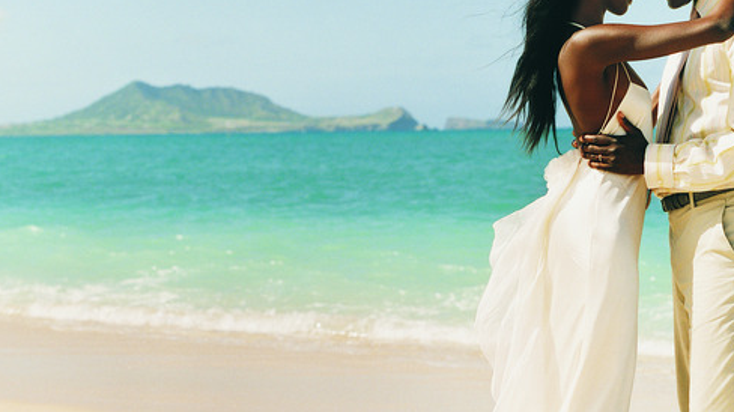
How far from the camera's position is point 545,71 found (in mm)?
2881

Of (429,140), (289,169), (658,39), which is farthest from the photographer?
(429,140)

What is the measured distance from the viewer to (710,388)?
272cm

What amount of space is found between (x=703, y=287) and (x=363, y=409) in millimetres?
2539

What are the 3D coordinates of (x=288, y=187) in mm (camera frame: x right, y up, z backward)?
(-2263, 538, -28503)

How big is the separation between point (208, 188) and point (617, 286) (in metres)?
26.2

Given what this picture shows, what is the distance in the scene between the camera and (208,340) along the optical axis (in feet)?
23.1

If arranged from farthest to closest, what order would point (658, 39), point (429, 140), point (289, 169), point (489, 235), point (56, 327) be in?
point (429, 140) → point (289, 169) → point (489, 235) → point (56, 327) → point (658, 39)

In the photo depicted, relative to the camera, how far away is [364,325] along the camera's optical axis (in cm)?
753

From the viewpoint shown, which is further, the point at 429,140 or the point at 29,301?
the point at 429,140

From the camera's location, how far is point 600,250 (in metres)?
2.76

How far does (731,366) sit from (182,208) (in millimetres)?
20349

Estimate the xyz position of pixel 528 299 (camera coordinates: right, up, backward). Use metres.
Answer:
(0.48, -0.28, -2.91)

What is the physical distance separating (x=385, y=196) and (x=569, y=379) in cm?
2238

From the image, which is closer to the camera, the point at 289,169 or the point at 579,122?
the point at 579,122

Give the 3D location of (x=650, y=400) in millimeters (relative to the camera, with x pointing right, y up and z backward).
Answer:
(1496, -1028, -5185)

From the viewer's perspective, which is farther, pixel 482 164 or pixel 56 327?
pixel 482 164

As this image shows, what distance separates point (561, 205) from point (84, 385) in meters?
3.54

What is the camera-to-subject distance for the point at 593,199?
2.80 metres

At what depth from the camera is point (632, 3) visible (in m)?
2.90

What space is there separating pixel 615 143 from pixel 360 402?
277 cm

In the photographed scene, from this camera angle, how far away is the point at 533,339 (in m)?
2.88

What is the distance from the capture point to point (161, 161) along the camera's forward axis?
140 feet
